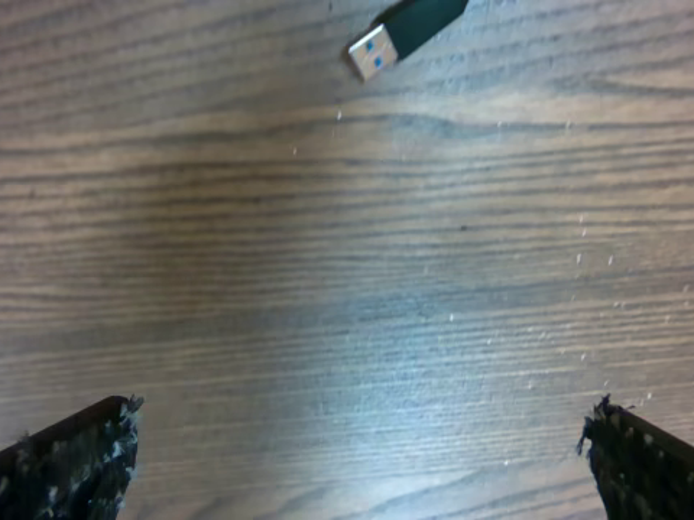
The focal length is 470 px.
The camera is separated from the point at (214,399) by 19.8 centimetres.
The depth of the point at (278,491) minus the depth of the point at (577,90) comes out to 6.0 centimetres.
The camera sees the point at (288,93) at a depth of 15.8 centimetres.
